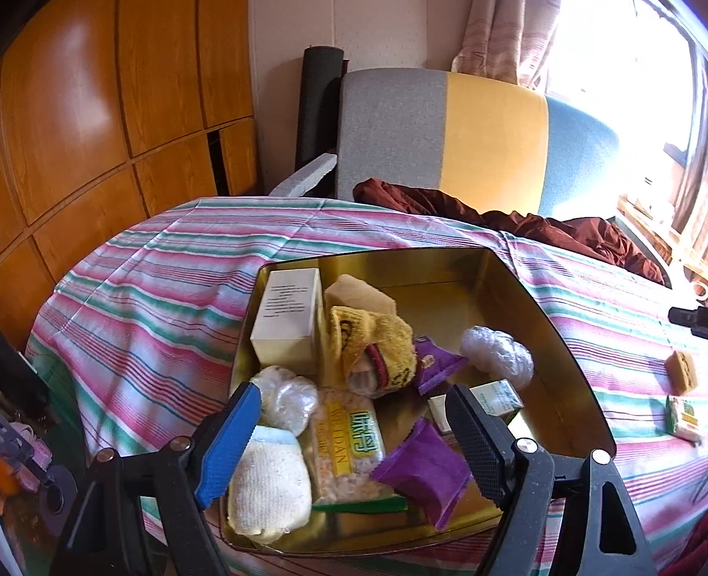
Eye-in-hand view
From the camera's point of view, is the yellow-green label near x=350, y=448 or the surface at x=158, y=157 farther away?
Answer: the surface at x=158, y=157
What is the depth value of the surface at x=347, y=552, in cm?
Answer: about 12.6 cm
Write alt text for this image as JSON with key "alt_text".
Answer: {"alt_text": "Two black gripper arms above a gold-coloured tray of assorted packets, boxes and cloths on a striped fabric surface"}
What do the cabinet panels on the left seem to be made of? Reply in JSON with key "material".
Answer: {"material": "wood"}
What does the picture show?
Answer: A robot gripper's fingers reach toward a shallow tray of mixed small items on a striped cloth, with wood panels, a multicoloured backrest and a bright window behind.
